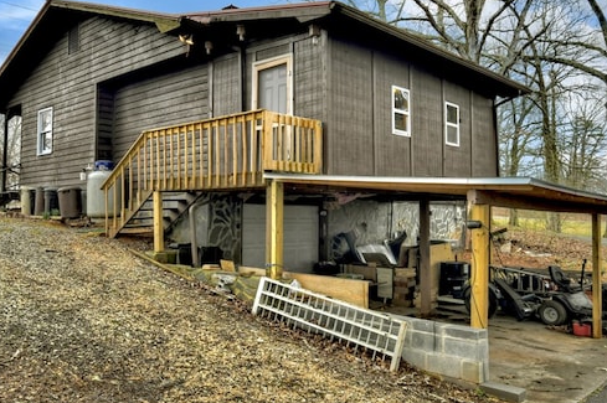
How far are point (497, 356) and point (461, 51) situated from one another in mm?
15527

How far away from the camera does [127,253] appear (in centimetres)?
965

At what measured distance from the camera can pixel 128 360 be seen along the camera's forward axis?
5.08 meters

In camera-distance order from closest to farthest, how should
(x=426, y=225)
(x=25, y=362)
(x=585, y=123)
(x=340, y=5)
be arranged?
(x=25, y=362), (x=340, y=5), (x=426, y=225), (x=585, y=123)

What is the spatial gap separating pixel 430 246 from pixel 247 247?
368 cm

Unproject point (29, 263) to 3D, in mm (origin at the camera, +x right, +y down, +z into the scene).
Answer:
(-4187, 944, 8022)

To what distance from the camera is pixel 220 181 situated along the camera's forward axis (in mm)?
8534

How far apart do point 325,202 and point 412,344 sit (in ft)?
19.3

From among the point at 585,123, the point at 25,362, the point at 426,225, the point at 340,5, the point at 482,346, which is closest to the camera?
the point at 25,362

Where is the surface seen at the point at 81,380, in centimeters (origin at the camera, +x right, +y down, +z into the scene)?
(-189, 152, 450)

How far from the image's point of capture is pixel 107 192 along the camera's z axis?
11.1 m

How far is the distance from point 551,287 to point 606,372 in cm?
399

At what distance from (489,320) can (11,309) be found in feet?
24.3

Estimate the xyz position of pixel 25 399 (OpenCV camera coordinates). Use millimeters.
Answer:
(-2106, 1502, 4013)

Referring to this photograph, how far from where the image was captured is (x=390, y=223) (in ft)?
45.0

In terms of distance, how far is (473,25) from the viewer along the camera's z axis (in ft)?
63.9

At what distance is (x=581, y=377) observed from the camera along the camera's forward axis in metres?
6.23

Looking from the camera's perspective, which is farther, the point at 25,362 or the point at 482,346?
the point at 482,346

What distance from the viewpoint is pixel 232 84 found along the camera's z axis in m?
10.5

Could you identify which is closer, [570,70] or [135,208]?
[135,208]

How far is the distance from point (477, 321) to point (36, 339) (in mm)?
4618

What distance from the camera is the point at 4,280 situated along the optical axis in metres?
6.92

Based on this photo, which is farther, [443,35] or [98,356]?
[443,35]
